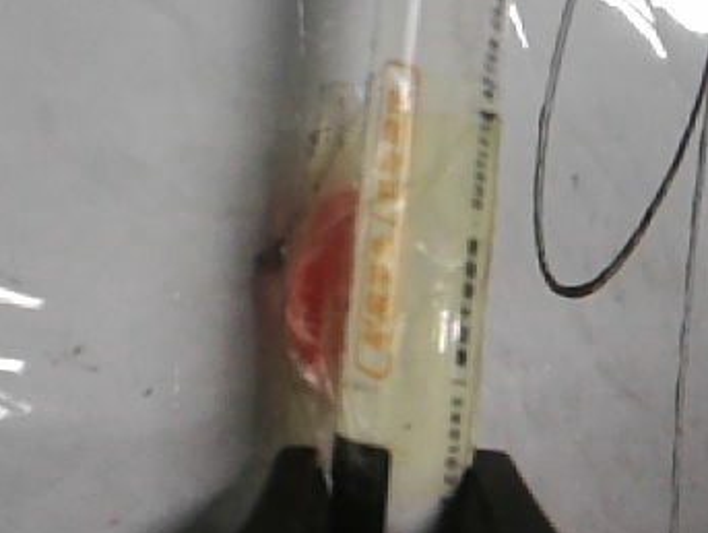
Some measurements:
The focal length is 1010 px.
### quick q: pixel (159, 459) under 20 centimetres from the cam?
Yep.

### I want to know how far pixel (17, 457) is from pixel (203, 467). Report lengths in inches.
0.8 inches or so.

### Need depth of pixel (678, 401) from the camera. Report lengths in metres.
It's about 0.173 metres away.

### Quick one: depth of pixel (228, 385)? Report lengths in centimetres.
Approximately 11.6 centimetres.

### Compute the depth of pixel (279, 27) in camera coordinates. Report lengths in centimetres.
Estimated at 11.8 centimetres.

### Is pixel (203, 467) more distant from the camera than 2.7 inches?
Yep.

